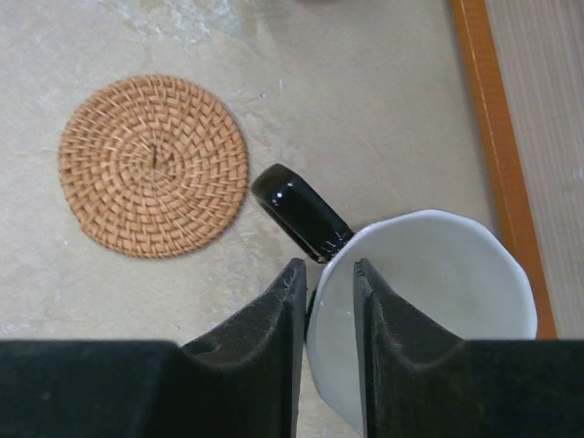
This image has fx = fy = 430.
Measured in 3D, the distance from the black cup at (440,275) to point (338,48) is 15cm.
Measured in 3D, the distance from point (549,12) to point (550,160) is 10cm.
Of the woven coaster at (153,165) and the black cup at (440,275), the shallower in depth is the black cup.
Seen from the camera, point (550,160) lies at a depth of 27cm.
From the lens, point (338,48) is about 26cm away.
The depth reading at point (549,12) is 27cm.
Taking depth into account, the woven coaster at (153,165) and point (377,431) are 19cm apart.
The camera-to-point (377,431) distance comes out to 9cm.
